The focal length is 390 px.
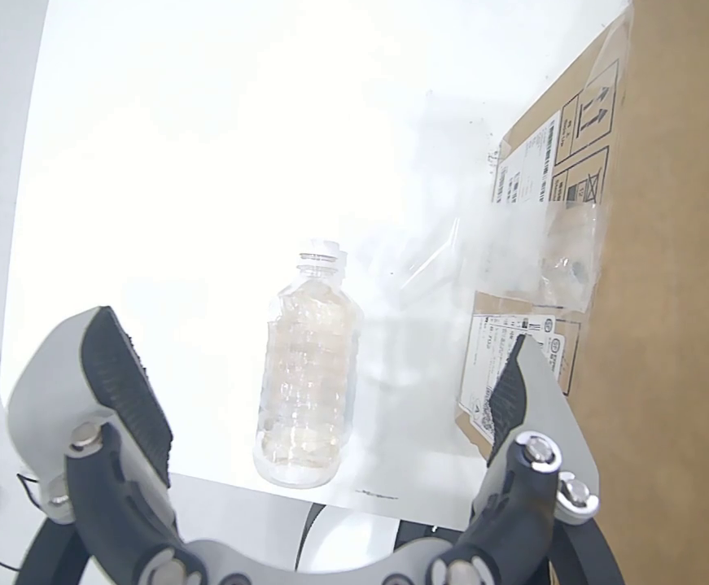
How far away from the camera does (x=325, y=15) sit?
0.839ft

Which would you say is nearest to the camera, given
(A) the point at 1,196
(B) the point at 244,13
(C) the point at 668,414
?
(C) the point at 668,414

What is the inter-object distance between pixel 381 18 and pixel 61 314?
30.7 centimetres

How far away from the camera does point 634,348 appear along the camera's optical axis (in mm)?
144

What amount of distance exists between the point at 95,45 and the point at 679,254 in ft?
1.139

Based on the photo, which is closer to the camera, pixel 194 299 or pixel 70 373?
pixel 70 373

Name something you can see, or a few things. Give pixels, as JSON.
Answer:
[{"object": "clear plastic bag", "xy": [531, 262]}, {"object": "clear plastic bottle", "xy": [307, 373]}]

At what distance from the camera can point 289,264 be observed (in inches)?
10.69

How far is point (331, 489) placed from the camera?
284mm

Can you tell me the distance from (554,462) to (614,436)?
0.280ft

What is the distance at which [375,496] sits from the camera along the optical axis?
287 mm

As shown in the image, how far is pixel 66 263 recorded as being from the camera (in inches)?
10.57

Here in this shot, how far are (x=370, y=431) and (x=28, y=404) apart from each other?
23.8 cm

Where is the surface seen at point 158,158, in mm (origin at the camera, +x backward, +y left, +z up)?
(-263, 136, 94)

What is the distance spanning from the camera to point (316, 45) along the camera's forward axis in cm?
25.8

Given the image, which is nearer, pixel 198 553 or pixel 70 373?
pixel 198 553

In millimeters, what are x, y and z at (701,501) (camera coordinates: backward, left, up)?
(-109, -101, -60)

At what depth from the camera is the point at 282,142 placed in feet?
0.865
